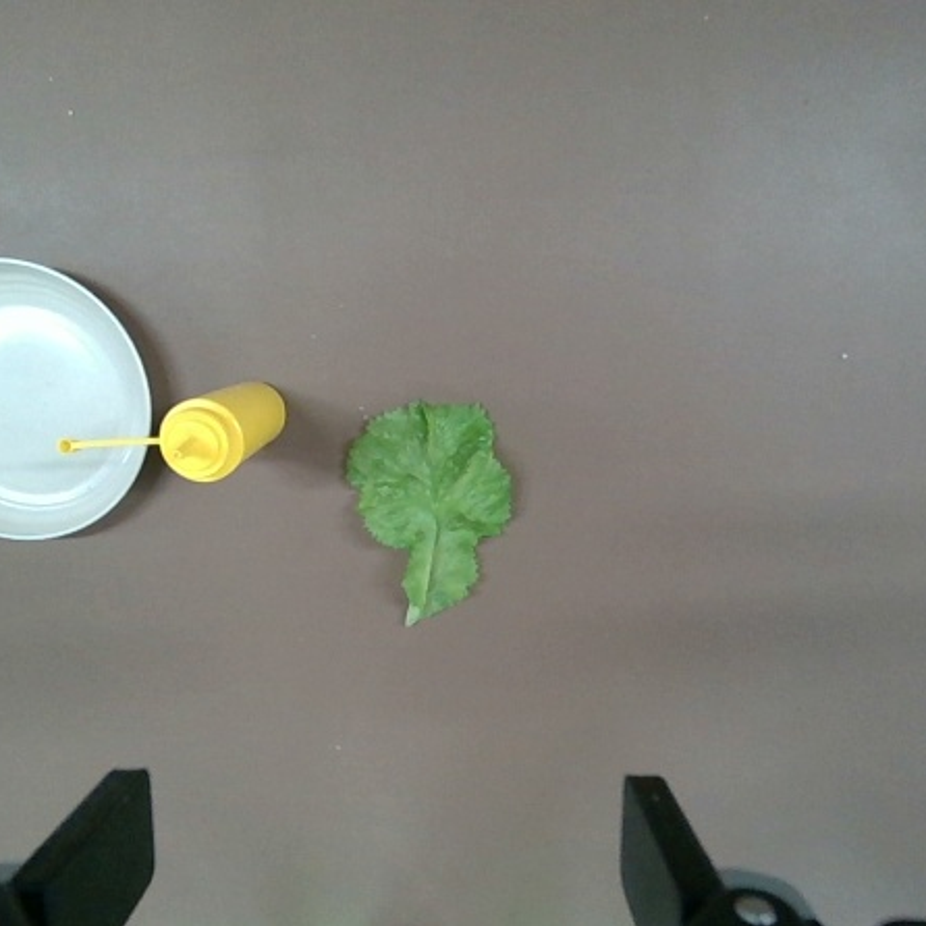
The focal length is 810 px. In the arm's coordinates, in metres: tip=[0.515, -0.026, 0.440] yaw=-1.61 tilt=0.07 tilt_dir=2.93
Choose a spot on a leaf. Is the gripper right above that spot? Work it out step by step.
Leaf: at (430, 482)
Spot straight below the gripper: (433, 474)
Gap right in the image ≈ -0.002 m
Gap up in the image ≈ -0.006 m
Image right, in the arm's axes = (cos(yaw), sin(yaw)) = (cos(-1.61), sin(-1.61)) = (-0.039, -0.999)
Image up, in the arm's axes = (-sin(yaw), cos(yaw)) = (0.999, -0.039)
Move = gap right × image right + gap up × image up = -0.002 × (-0.039, -0.999) + (-0.006) × (0.999, -0.039) = (-0.006, 0.002) m
Target = tip + move = (0.515, -0.026) + (-0.006, 0.002) = (0.509, -0.024) m
Length of the move = √((-0.006)² + 0.002²) = 0.006 m
Lined up (within 0.02 m)? 0.006 < 0.02, so yes
